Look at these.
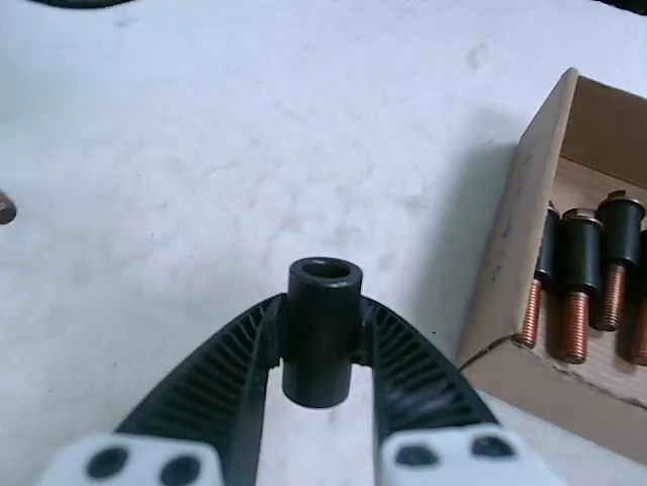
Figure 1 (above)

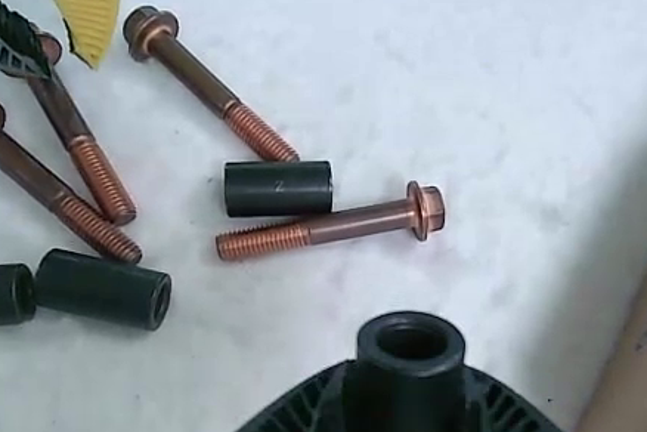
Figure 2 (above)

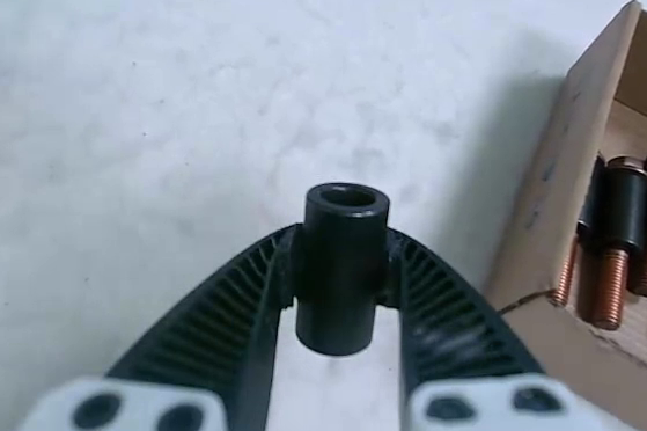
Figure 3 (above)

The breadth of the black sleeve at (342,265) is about 2.0 cm.
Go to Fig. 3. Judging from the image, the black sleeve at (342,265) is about 4.2 cm long.
